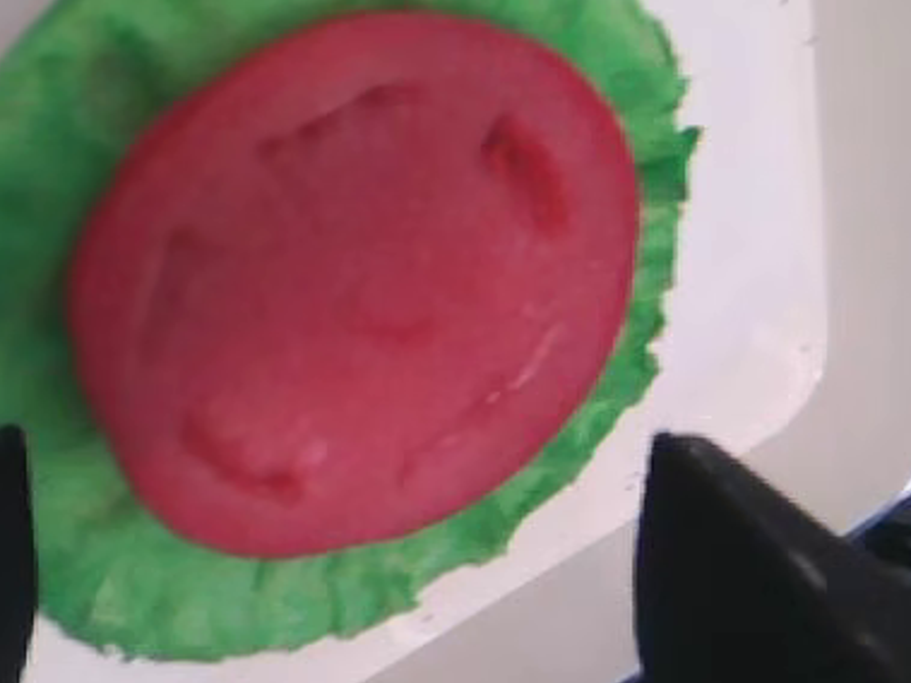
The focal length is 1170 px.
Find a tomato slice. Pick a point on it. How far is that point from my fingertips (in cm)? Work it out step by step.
Where the fingertips would meet: pixel (339, 477), depth: about 12.1 cm
Tomato slice: pixel (352, 272), depth: about 15.1 cm
Forward = object depth - fingertip depth = 15.1 - 12.1 = 3.0 cm
Right of the fingertips: about 0.2 cm
Down from the fingertips: about -1.9 cm
Total distance = sqrt(forward^2 + right^2 + down^2) = sqrt(3.0^2 + 0.2^2 + (-1.9)^2) = 3.6 cm
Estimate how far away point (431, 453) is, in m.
0.17
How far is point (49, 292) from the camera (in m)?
0.14
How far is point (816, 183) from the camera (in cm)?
25.4
